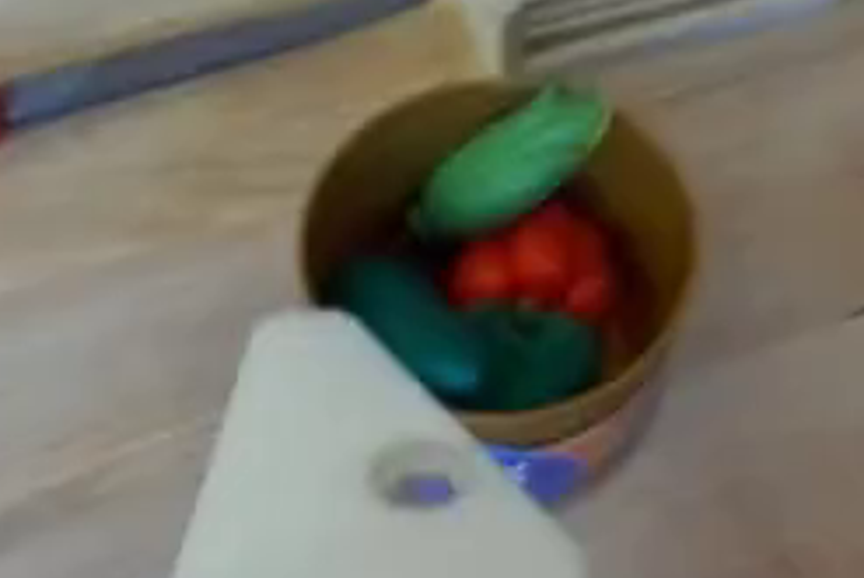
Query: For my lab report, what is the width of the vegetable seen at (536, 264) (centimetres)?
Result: 3.6
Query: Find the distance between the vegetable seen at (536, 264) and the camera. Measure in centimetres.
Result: 46.2
